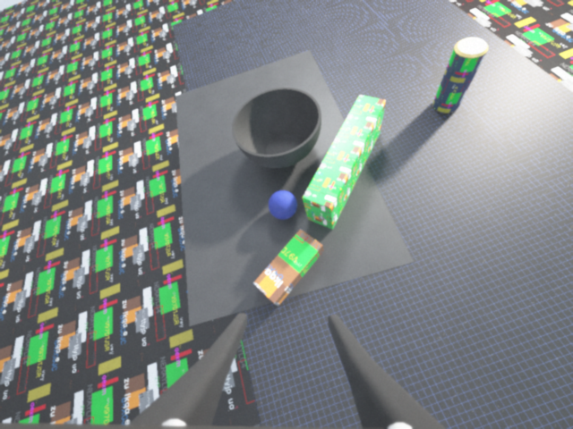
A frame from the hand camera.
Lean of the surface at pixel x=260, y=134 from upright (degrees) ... 40
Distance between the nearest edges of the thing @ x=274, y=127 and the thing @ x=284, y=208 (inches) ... 2.0
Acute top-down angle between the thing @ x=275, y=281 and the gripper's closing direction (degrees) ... 49
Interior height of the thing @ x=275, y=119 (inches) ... 3.5
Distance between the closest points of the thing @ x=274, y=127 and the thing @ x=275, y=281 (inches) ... 5.2
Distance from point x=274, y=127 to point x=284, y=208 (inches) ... 9.2
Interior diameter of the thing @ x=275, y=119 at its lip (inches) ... 6.8
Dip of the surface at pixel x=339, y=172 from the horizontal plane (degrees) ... 0
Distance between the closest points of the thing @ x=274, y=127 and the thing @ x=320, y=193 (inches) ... 1.5
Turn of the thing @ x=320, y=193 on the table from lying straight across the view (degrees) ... 62
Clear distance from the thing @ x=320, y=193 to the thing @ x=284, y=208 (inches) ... 0.9
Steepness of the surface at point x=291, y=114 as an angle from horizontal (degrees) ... 58
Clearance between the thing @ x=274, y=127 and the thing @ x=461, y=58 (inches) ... 10.0
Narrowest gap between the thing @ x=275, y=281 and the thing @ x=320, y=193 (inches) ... 1.4
